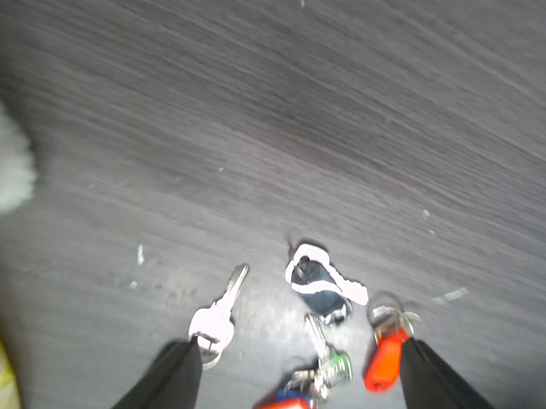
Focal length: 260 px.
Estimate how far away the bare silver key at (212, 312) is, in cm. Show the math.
True size: about 2.2 cm
Endpoints: (197, 309), (233, 318)
Apparent size = sqrt((233 - 197)^2 + (318 - 309)^2) = 37 px
Distance from the camera = focal length * true size / apparent size = 260 * 2.2 / 37 = 15.5 cm
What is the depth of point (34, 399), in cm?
15.8
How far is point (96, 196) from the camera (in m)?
0.133
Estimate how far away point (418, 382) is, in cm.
8.3
